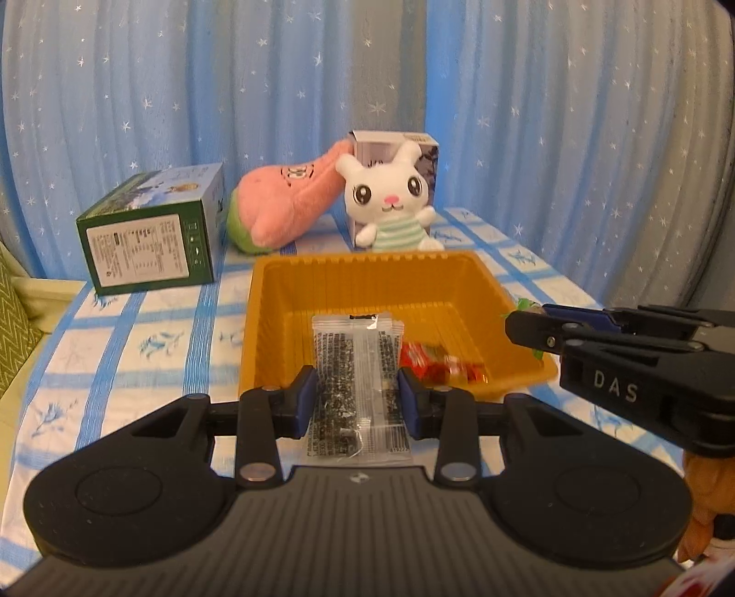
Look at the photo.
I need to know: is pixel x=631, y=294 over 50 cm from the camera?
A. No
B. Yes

B.

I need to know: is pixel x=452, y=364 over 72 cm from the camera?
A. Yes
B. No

B.

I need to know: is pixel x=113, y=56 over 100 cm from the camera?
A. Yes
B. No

B.

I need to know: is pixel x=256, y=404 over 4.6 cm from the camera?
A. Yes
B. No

A.

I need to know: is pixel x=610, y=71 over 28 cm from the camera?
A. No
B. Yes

B.

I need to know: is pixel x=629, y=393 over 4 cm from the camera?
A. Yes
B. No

A.

